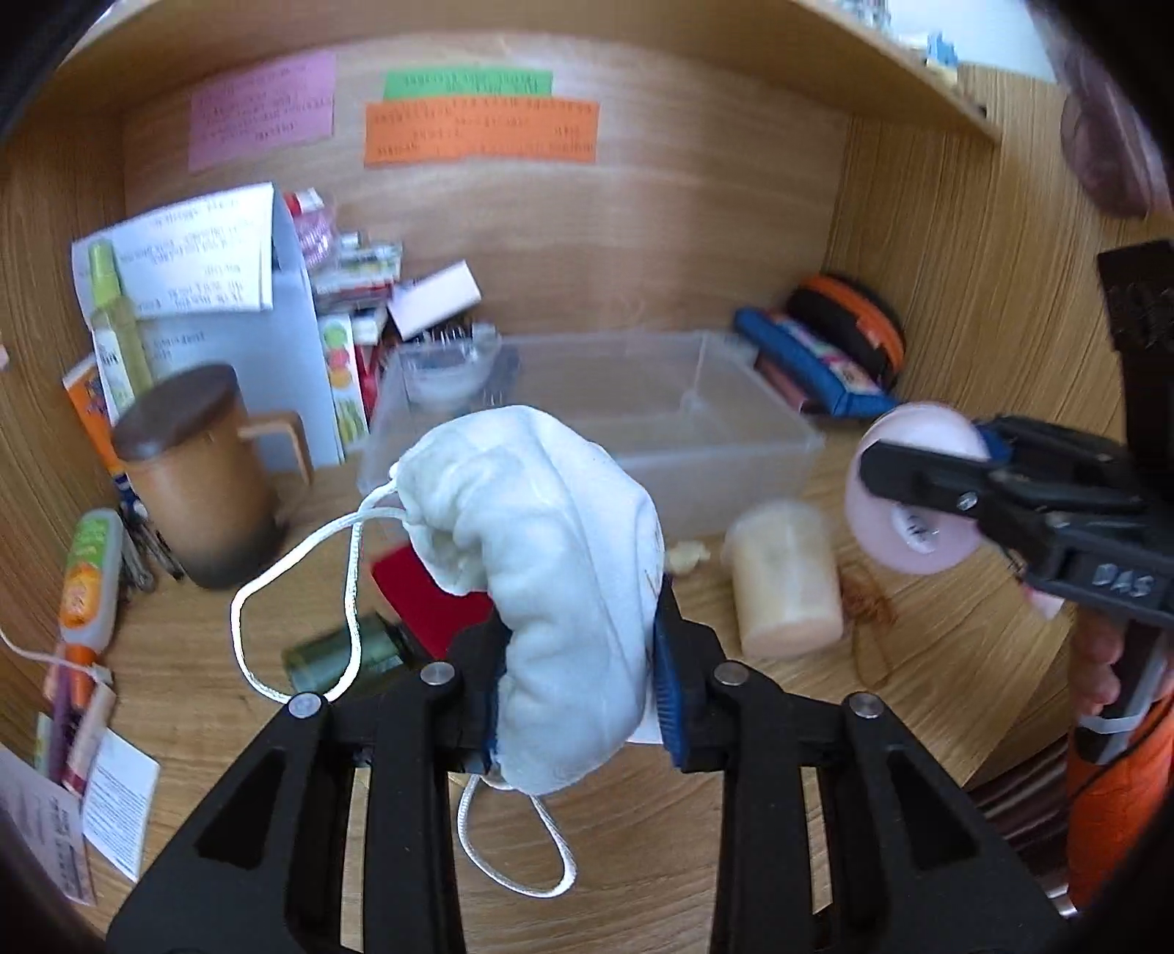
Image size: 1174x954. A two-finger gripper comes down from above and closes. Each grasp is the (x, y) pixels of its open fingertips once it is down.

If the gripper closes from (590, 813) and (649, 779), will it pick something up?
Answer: No

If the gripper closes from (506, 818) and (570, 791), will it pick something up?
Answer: Yes

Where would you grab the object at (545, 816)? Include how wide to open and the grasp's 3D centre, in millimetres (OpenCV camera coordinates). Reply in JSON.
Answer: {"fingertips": [[534, 773], [554, 856]], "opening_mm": 39, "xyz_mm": [-18, 139, 147]}

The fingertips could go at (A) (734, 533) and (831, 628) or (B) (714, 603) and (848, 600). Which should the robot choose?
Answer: B

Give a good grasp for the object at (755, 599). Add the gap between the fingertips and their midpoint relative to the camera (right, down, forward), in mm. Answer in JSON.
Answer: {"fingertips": [[710, 560], [847, 605]], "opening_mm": 80, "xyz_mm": [100, 56, 213]}

